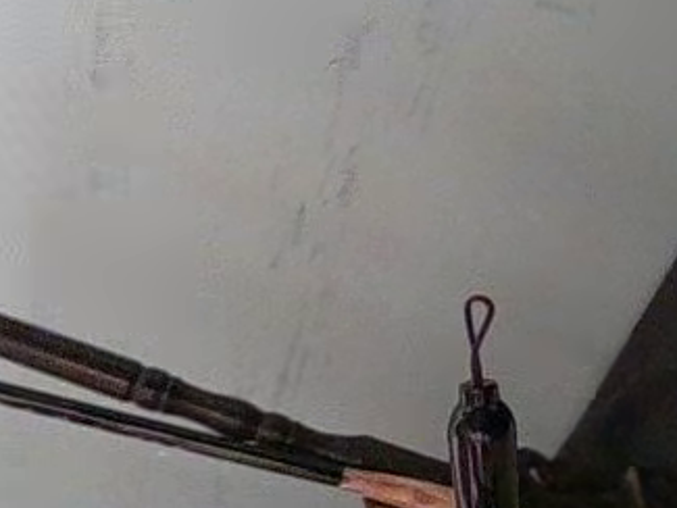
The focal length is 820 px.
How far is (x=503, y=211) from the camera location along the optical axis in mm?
399

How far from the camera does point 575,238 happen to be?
40.0 centimetres

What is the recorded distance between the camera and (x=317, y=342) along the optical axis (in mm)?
443

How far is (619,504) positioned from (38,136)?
0.31 meters

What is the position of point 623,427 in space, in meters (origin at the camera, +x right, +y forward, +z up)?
(0.139, 0.381, -0.085)

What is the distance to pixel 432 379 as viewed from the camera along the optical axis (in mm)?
445

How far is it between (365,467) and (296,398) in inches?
7.99

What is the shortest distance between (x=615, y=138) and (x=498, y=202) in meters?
0.06

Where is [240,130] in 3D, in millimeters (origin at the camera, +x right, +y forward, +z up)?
(-44, 398, 58)

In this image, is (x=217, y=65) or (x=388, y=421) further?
(x=388, y=421)

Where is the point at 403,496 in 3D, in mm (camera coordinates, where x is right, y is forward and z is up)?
(20, 256, -77)

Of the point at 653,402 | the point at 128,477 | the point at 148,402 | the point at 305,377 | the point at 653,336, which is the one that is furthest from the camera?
the point at 128,477

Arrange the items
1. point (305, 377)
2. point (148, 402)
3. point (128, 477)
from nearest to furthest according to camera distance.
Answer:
1. point (148, 402)
2. point (305, 377)
3. point (128, 477)

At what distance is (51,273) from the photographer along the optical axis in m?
0.44

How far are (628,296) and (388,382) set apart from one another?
5.40 inches

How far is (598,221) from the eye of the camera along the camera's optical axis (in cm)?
39.5

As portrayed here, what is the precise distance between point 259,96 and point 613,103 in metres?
0.16

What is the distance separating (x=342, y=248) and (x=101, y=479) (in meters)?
0.21

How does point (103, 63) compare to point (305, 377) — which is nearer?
point (103, 63)

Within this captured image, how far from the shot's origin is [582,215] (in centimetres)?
39.5

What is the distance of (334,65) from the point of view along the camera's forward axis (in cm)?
37.9

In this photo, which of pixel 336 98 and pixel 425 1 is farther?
pixel 336 98

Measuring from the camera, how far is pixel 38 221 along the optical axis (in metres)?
0.43
